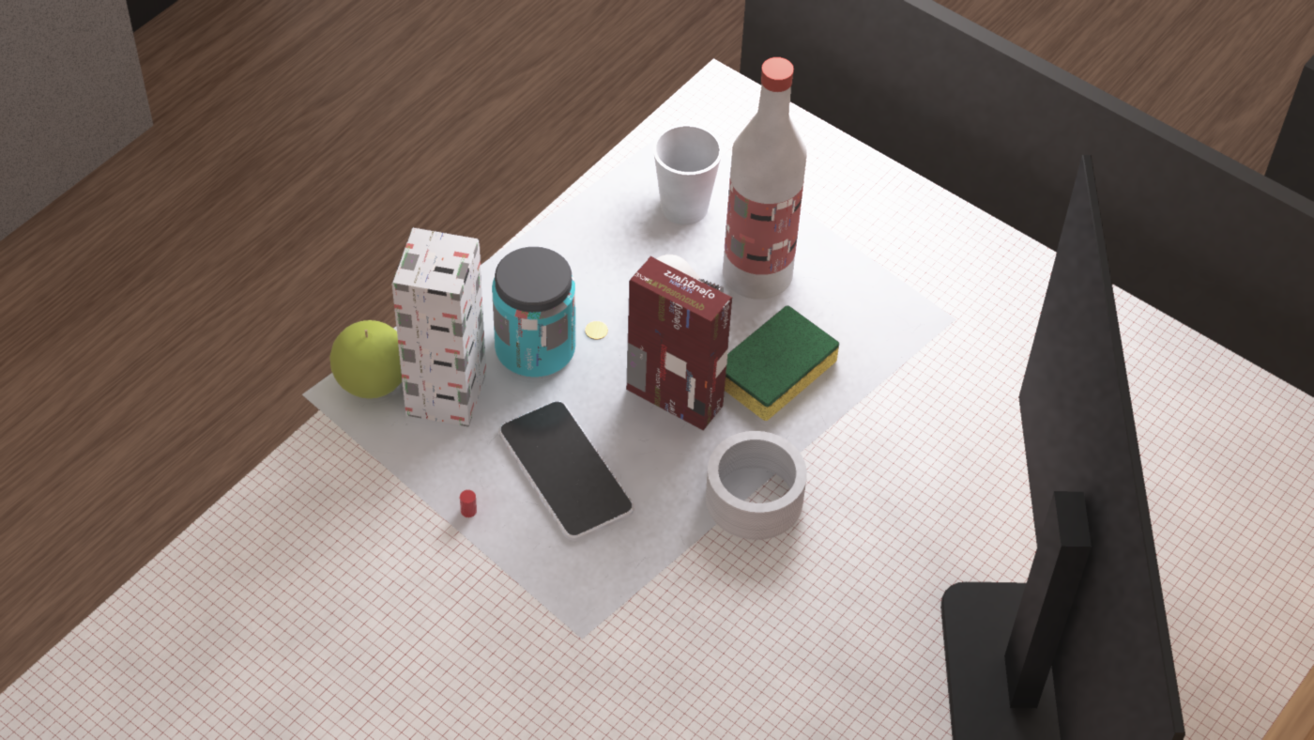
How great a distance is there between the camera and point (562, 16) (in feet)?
12.706

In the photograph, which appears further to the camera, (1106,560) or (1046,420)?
(1046,420)

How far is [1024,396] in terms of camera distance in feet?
6.883

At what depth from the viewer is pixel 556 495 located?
6.988 ft

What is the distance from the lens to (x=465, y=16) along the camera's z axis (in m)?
3.866

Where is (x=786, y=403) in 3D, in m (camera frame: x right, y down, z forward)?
(0.133, 0.034, 2.214)

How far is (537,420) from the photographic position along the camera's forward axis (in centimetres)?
218.6

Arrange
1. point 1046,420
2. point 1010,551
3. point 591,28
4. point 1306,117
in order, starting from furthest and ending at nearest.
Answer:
point 591,28
point 1306,117
point 1010,551
point 1046,420

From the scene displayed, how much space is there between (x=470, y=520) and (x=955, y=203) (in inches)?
26.34

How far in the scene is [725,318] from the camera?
2089 millimetres

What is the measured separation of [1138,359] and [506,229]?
59.41 inches

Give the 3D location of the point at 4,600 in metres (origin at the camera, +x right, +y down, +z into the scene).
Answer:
(-0.932, 0.329, 3.098)

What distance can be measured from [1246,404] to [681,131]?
65.7cm

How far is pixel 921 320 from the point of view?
7.513ft

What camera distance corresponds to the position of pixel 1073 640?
73.00 inches

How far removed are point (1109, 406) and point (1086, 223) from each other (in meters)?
0.183

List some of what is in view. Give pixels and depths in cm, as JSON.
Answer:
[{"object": "bottle", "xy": [765, 192], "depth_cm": 217.1}, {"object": "cap", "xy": [467, 503], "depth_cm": 210.2}]

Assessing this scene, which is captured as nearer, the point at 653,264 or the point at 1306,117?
the point at 653,264
